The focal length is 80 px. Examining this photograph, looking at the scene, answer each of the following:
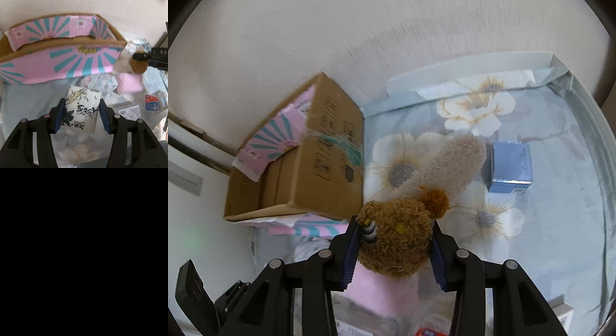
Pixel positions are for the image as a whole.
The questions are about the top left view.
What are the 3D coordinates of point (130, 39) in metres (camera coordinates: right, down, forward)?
(0.239, -0.228, 0.318)

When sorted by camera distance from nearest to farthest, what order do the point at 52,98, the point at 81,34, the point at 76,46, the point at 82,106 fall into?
the point at 82,106
the point at 76,46
the point at 52,98
the point at 81,34

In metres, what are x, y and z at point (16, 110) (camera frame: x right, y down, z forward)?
(-0.185, 0.072, 0.159)

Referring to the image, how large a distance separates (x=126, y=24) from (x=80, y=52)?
0.335 meters

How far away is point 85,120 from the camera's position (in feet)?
0.329

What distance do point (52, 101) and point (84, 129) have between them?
12.2 cm

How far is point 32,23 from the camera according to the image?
0.175 meters

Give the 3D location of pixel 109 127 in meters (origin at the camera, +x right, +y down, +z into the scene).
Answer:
(0.023, 0.040, 0.065)

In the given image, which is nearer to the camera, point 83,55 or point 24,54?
point 24,54

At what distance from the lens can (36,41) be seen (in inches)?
9.41

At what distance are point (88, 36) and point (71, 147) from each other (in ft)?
1.252

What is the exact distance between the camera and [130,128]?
0.202 ft

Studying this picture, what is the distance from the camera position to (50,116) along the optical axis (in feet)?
0.236

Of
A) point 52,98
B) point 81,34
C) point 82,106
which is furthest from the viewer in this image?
point 81,34

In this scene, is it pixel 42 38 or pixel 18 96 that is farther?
pixel 42 38

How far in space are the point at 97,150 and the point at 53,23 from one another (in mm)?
405

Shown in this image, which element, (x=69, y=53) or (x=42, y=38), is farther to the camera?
(x=42, y=38)

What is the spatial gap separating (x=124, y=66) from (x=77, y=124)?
28.7cm

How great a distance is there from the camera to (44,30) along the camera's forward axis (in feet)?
0.717

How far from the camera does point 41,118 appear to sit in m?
0.067

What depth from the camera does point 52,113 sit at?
80mm

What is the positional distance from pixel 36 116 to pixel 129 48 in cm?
42.9

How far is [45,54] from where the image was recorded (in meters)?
0.139
